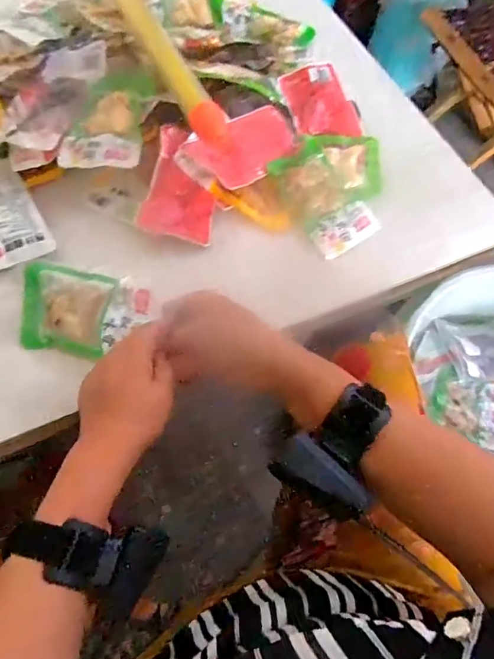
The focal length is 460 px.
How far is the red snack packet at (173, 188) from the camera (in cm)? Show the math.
Edges: (185, 130), (158, 235)
True size ≈ 11.6 cm
Apparent size = √((185 − 158)² + (235 − 130)²) = 108 px
Depth = focal length × true size ÷ apparent size = 460 × 11.6 ÷ 108 = 49.4 cm
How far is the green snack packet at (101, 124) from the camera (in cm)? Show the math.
Edges: (59, 165), (151, 76)
True size ≈ 13.5 cm
Apparent size = √((151 − 59)² + (165 − 76)²) = 128 px
Depth = focal length × true size ÷ apparent size = 460 × 13.5 ÷ 128 = 48.5 cm
